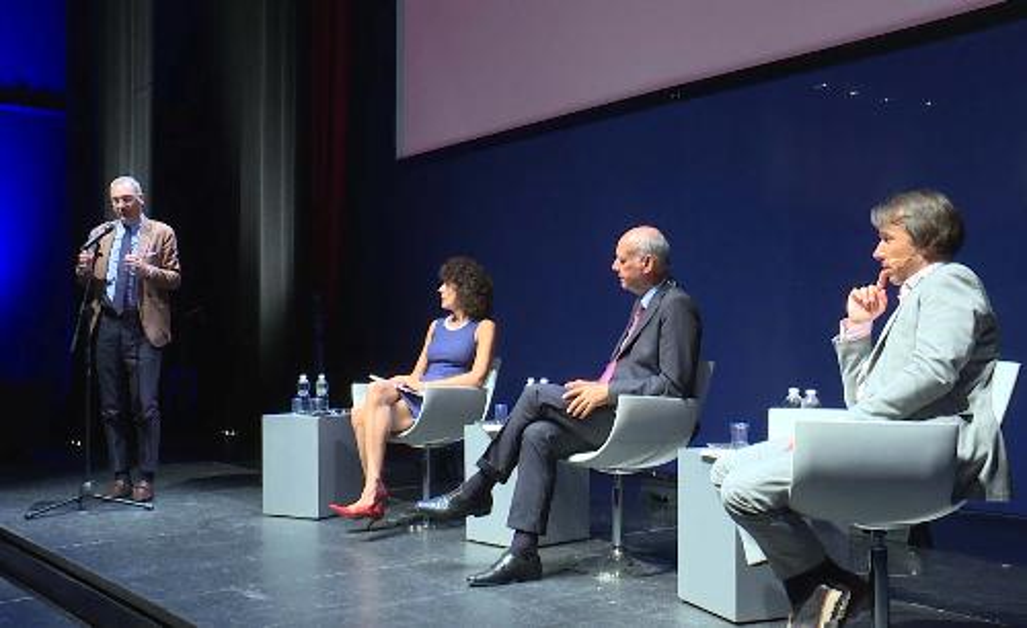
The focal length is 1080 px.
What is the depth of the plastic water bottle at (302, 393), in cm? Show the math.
Edge pixels: (301, 373), (301, 413)
Actual size ≈ 18.2 cm
Size in pixels = 413 − 373 = 40 px
Distance from the camera = focal length × actual size / size in pixels = 1080 × 18.2 / 40 = 491.4 cm
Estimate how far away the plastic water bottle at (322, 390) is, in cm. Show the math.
Edge pixels: (320, 372), (321, 413)
Actual size ≈ 18.1 cm
Size in pixels = √((321 − 320)² + (413 − 372)²) = 41 px
Distance from the camera = focal length × actual size / size in pixels = 1080 × 18.1 / 41 = 476.8 cm
